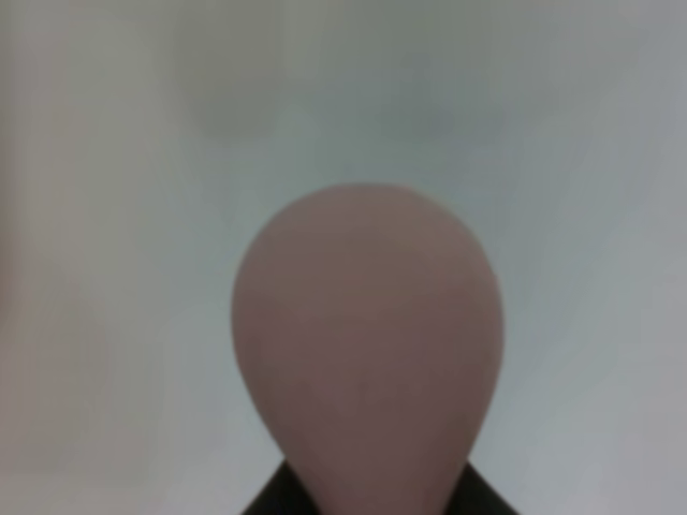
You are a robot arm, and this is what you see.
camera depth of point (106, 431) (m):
0.102
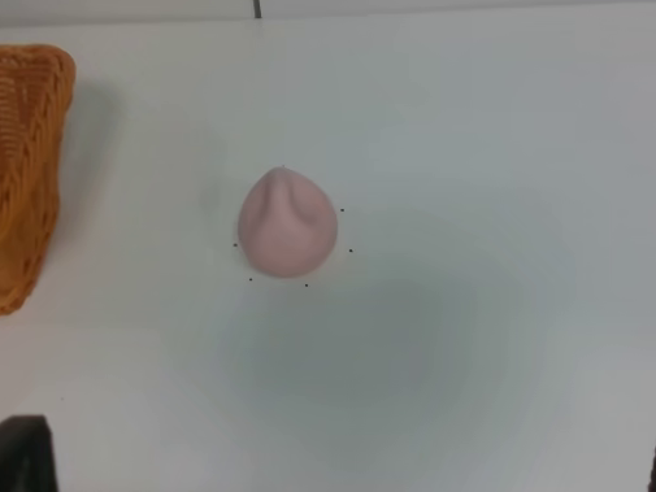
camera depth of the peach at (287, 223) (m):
0.482
